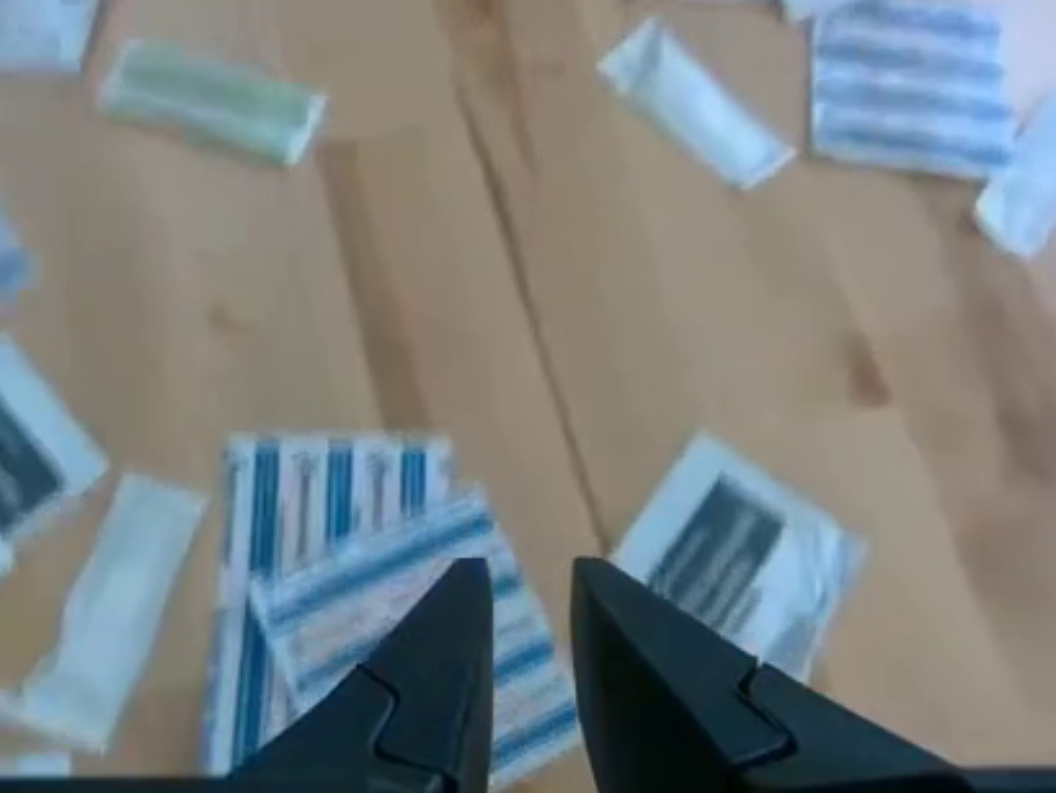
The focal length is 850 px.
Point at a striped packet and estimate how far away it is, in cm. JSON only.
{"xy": [912, 112], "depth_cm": 24.5}
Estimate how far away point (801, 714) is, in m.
0.066
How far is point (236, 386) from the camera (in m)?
0.211
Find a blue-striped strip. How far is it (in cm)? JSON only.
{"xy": [463, 530], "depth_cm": 20.2}
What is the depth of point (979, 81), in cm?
25.0
